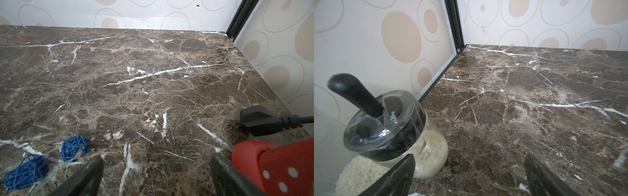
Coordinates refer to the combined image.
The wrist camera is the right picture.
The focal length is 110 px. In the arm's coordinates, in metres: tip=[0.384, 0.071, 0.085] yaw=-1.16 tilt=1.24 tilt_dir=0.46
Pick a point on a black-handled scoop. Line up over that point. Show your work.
Black-handled scoop: at (355, 95)
Where the gripper would land: (477, 178)
Error right in the image ≈ -0.074 m
Error up in the image ≈ 0.025 m
Image right, in the arm's axes = (cos(yaw), sin(yaw)) = (cos(-1.16), sin(-1.16)) = (0.399, -0.917)
Image up, in the arm's axes = (-sin(yaw), cos(yaw)) = (0.917, 0.399)
Move = error right × image right + error up × image up = -0.074 × (0.399, -0.917) + 0.025 × (0.917, 0.399) = (-0.007, 0.078) m
Target = tip + move = (0.384, 0.071) + (-0.007, 0.078) = (0.377, 0.149) m
Distance to move = √((-0.007)² + 0.078²) = 0.078 m
Lined up already (within 0.02 m)? 0.078 ≥ 0.02, so no
